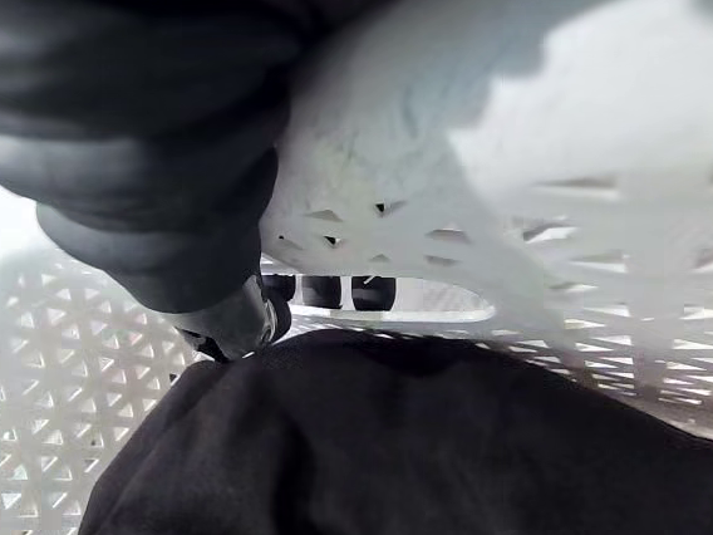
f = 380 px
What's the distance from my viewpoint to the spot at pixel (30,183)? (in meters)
about 0.053 m
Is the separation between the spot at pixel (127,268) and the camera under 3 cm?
no
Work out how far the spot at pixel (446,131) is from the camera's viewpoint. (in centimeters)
about 5.3 cm
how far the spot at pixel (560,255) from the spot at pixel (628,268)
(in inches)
about 0.4 in
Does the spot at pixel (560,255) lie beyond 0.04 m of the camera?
yes
